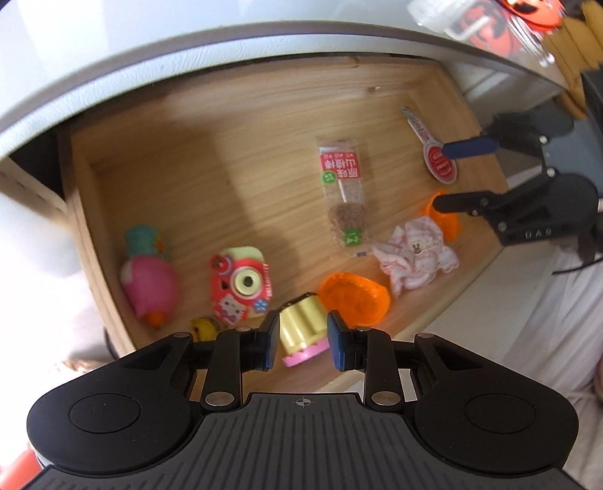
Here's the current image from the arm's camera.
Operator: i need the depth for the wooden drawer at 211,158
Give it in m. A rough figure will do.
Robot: 0.23 m
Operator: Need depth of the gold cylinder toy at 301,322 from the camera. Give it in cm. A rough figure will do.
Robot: 19 cm
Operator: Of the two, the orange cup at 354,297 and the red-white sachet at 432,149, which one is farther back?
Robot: the red-white sachet
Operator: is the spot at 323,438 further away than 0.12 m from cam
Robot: no
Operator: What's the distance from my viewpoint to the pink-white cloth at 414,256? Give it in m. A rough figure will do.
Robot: 0.24 m
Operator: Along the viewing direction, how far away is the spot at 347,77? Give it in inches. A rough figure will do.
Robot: 10 in
